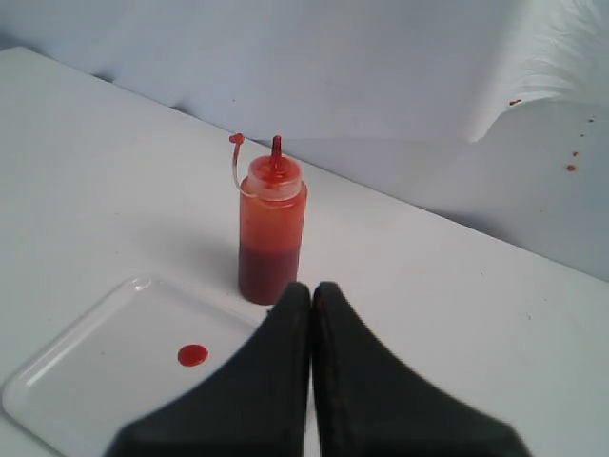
How distant is the bottle seen at x=271, y=234 from the tray seen at x=85, y=376?
1. 127 millimeters 2. 222 millimeters 3. 73 millimeters 4. 42 millimeters

2

Let me know whether pixel x=260, y=401 is farther from the camera than 50 millimeters.
1. Yes 2. No

1

Based on this photo, what's the distance between pixel x=337, y=281 and pixel x=501, y=121?
1. 290 millimeters 2. 944 millimeters 3. 523 millimeters

1

Which of pixel x=119, y=169 and the bottle seen at x=271, y=234 is the camera farther from?
1. pixel x=119, y=169 2. the bottle seen at x=271, y=234

1

Distance of the tray seen at x=85, y=376 from the lens?
1. 748 millimeters 2. 164 millimeters 3. 272 millimeters 4. 451 millimeters

4

